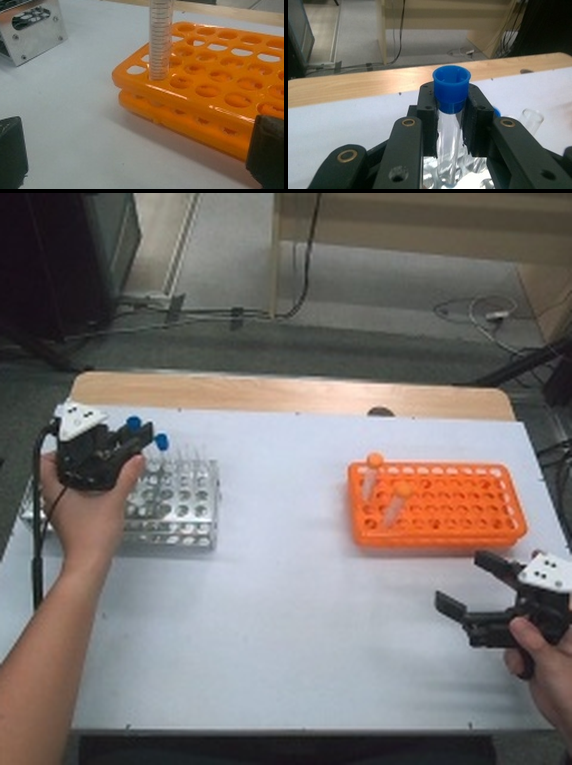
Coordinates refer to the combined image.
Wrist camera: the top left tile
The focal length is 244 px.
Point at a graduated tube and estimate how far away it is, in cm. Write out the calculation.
Pixel: (161, 36)
Edge pixels: (149, 37), (171, 37)
Span in pixels = 171 − 149 = 22 px
Real span ≈ 1.6 cm
Depth = focal length × real span ÷ span in pixels = 244 × 1.6 ÷ 22 = 17.7 cm
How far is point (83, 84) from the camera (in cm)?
30.0
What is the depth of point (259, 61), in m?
0.20
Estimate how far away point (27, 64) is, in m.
0.36
